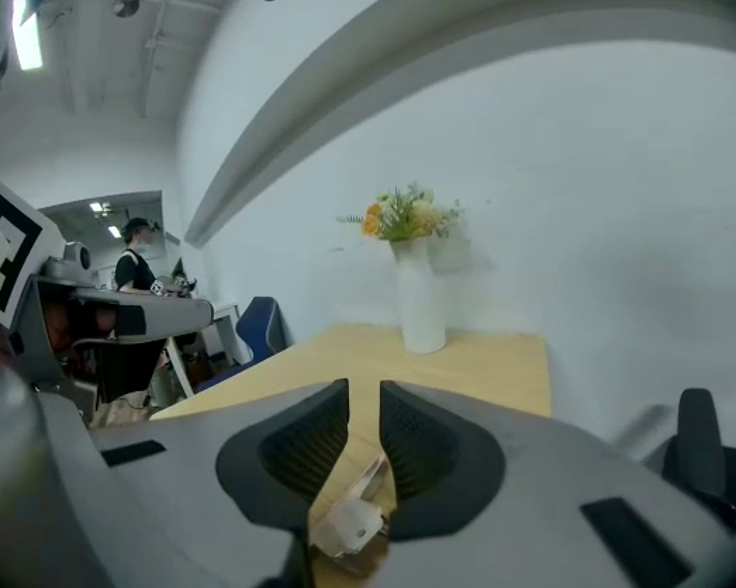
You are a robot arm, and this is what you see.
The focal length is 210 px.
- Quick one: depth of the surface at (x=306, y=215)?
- 73.0 cm
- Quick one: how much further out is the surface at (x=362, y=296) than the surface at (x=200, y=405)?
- 29.3 cm
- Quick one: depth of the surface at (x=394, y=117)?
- 43.2 cm
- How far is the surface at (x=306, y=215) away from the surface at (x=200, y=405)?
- 66.6 cm
